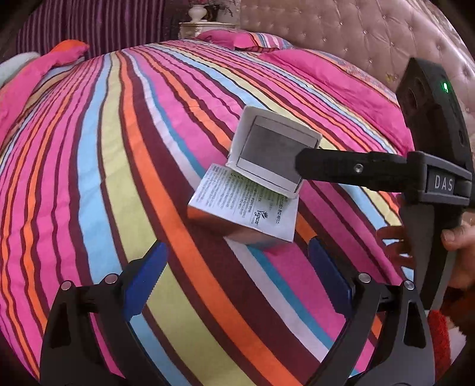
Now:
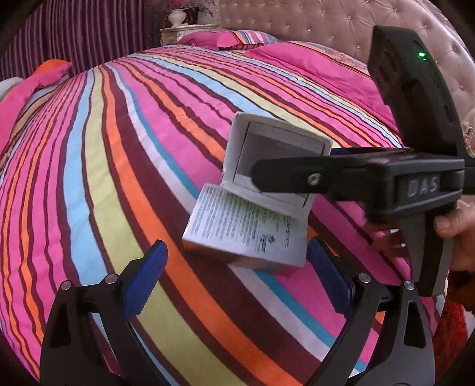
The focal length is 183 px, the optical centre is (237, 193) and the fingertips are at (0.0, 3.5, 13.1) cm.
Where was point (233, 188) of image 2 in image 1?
[236, 168]
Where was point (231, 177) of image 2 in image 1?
[236, 159]
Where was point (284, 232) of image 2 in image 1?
[276, 211]
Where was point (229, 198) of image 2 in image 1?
[232, 177]
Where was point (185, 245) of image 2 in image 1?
[190, 213]
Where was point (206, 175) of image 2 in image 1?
[213, 160]
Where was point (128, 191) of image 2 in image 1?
[141, 166]
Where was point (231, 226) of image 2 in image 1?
[231, 199]
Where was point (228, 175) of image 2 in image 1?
[234, 156]
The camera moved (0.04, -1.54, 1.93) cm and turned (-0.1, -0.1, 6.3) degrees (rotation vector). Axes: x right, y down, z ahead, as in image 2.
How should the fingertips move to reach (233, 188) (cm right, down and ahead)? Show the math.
In image 1: (236, 168)
Lens distortion: small
With the camera's turn undone = (236, 168) rotated by (0.1, 0.1, -6.3) degrees = (234, 168)
Shift in y = 168 - 188 = -20 px
Pixels from centre = 168 - 193 = -25 px
Depth = (focal length × move down - pixels from centre × move ahead) / shift = (183 × (-1.54) - (-25) × 1.93) / (-20) = (-281.82 - (-48.25)) / (-20) = -233.57 / (-20) = 11.7 cm
Right of the camera = (x - centre x) × depth / focal length = (233 - 237) × 11.7 / 183 = -0.3 cm
Down from the camera = (y - centre y) × depth / focal length = (188 - 193) × 11.7 / 183 = -0.3 cm
Offset = (right, down, depth) - fingertips = (-0.3, -0.3, 11.7) - (0.0, 3.5, 13.1) = (-0.3, -3.8, -1.4) cm
Between the fingers? no
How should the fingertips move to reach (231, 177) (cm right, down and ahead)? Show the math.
In image 1: (236, 159)
Lens distortion: small
With the camera's turn undone = (236, 159) rotated by (0.1, 0.1, -6.3) degrees = (233, 159)
Shift in y = 159 - 177 = -18 px
Pixels from centre = 159 - 193 = -34 px
Depth = (focal length × move down - pixels from centre × move ahead) / shift = (183 × (-1.54) - (-34) × 1.93) / (-18) = (-281.82 - (-65.62)) / (-18) = -216.2 / (-18) = 12.0 cm
Right of the camera = (x - centre x) × depth / focal length = (231 - 237) × 12.0 / 183 = -0.4 cm
Down from the camera = (y - centre y) × depth / focal length = (177 - 193) × 12.0 / 183 = -1.0 cm
Offset = (right, down, depth) - fingertips = (-0.4, -1.0, 12.0) - (0.0, 3.5, 13.1) = (-0.4, -4.5, -1.1) cm
Between the fingers? no
